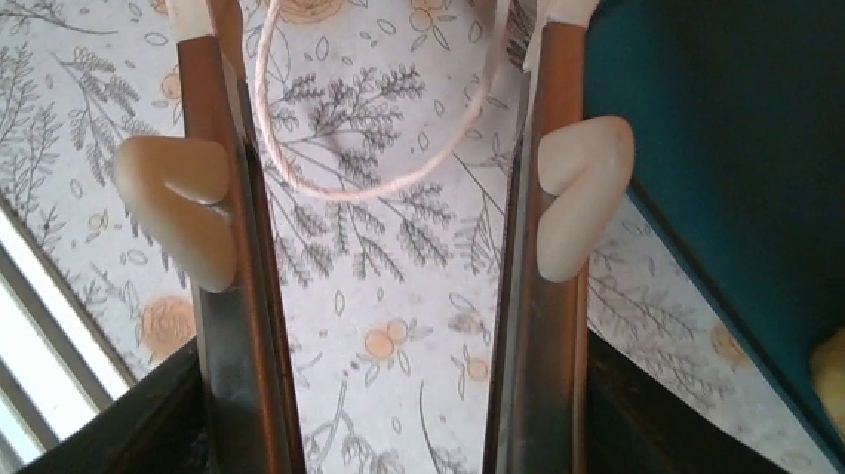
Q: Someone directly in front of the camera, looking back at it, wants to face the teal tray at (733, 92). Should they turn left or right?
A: left
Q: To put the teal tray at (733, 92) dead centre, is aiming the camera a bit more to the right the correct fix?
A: yes
